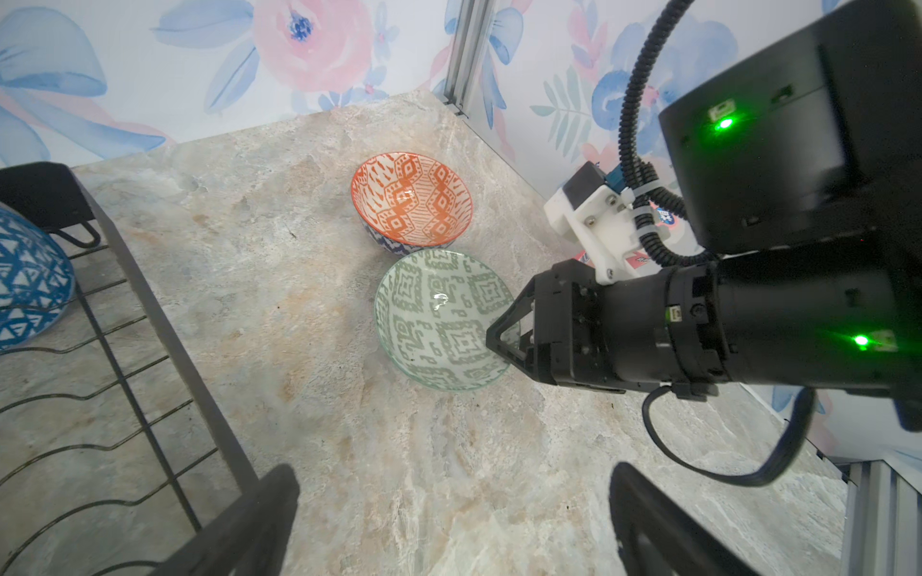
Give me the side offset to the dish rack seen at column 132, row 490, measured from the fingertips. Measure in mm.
Left 198 mm.

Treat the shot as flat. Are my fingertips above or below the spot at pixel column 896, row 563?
Above.

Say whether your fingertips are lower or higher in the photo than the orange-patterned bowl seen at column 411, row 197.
Lower.

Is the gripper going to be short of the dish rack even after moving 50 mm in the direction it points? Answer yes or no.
Yes.

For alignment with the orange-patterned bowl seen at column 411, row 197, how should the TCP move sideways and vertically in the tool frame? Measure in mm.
Left 44 mm and up 19 mm.

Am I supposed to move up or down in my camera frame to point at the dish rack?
Down.

